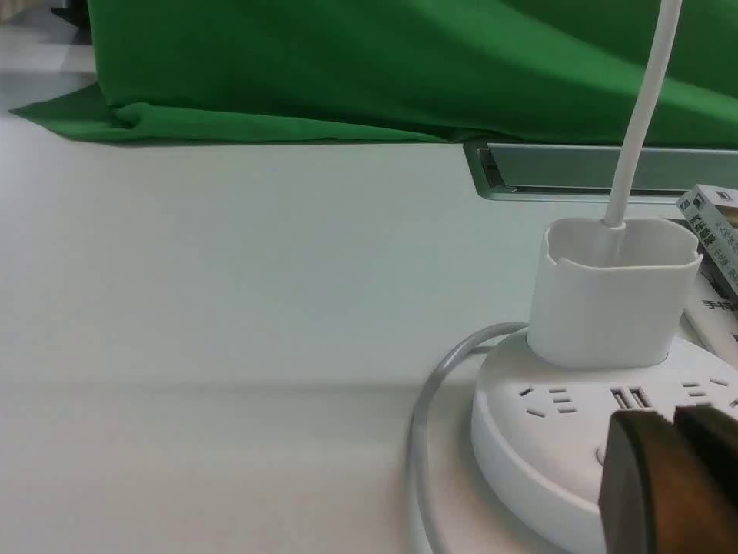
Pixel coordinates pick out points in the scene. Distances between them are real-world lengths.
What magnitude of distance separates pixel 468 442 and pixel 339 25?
1.316 ft

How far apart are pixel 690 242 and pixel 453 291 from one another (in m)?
0.15

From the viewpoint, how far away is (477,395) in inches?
12.07

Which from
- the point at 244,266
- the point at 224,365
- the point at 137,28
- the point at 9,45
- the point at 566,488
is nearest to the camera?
the point at 566,488

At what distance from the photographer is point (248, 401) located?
0.34 m

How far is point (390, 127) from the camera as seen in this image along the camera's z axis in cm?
63.0

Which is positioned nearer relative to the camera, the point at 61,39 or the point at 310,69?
the point at 310,69

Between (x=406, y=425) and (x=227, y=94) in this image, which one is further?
(x=227, y=94)

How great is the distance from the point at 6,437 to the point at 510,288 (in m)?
0.28

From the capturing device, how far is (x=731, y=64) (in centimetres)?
58.0

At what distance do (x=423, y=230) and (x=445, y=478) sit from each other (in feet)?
0.73

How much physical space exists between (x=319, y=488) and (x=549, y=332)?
123 mm

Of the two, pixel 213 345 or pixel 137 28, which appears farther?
pixel 137 28

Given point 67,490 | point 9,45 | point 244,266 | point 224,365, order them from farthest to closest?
point 9,45 → point 244,266 → point 224,365 → point 67,490

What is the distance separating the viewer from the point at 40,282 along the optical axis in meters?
0.43

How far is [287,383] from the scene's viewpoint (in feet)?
1.16

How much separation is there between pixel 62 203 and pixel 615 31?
461 millimetres

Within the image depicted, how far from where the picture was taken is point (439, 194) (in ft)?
1.75

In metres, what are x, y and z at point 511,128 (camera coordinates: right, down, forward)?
(0.128, -0.133, 0.621)

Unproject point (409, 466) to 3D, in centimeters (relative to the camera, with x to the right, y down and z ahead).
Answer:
(1.8, 8.4, 30.6)

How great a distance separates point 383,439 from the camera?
1.048ft

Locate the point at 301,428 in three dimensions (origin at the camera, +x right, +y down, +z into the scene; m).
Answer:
(-0.031, 0.071, 0.327)

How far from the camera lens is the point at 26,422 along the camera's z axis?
1.085ft
